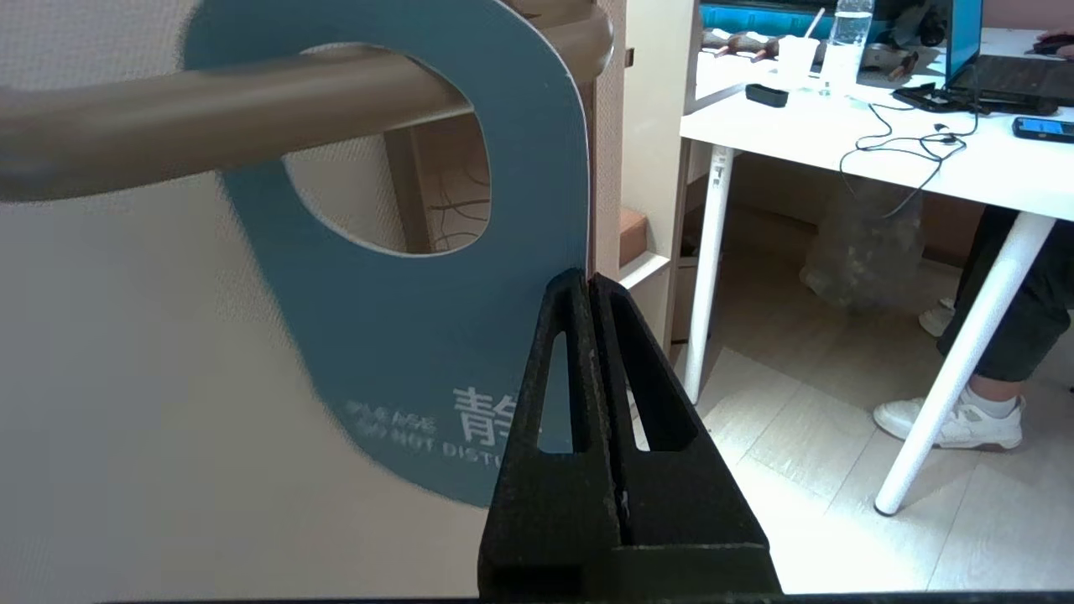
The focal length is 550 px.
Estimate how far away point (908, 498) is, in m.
1.164
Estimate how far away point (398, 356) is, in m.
0.175
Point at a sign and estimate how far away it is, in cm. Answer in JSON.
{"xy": [403, 335], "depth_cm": 16.9}
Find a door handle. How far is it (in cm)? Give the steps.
Location: (210, 108)
Opposite edges: (225, 69), (237, 165)
Apparent span = sqrt((237 - 225)^2 + (165 - 69)^2) = 97 px
True span ≈ 1.7 cm
Depth = focal length * true span / apparent span = 550 * 1.7 / 97 = 9.6 cm
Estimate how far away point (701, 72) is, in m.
1.161
